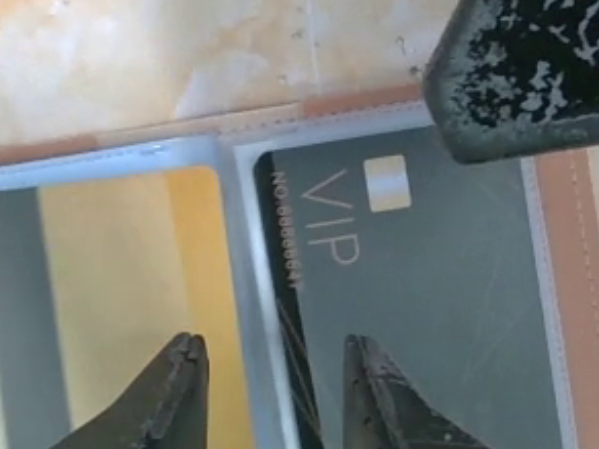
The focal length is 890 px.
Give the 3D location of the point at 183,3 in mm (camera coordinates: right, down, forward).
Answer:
(-25, -47, 188)

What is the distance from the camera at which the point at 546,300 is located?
18.6 centimetres

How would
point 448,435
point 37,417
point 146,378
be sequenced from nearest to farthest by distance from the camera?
1. point 448,435
2. point 146,378
3. point 37,417

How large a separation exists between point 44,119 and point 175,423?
101 millimetres

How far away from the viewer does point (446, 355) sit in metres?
0.18

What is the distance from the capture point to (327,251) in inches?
7.18

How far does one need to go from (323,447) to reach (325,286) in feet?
0.11

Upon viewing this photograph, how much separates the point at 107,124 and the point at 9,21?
0.03 meters

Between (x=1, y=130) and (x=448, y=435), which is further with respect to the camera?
(x=1, y=130)

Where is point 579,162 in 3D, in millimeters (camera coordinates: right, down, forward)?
(59, -13, 189)

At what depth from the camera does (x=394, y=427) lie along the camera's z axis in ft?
0.33

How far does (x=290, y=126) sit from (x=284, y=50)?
0.69 inches

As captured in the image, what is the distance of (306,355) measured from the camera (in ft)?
0.60

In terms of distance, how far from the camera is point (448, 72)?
0.10 meters

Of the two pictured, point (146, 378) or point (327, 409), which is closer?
point (146, 378)

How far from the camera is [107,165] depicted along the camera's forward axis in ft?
0.57

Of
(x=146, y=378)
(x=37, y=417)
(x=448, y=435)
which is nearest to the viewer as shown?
(x=448, y=435)

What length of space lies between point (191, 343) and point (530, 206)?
82 mm

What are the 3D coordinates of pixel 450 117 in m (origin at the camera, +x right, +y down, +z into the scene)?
(0.017, -0.012, 0.105)

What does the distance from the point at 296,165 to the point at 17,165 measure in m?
0.06

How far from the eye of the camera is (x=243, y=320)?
177mm

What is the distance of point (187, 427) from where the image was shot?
0.11 metres
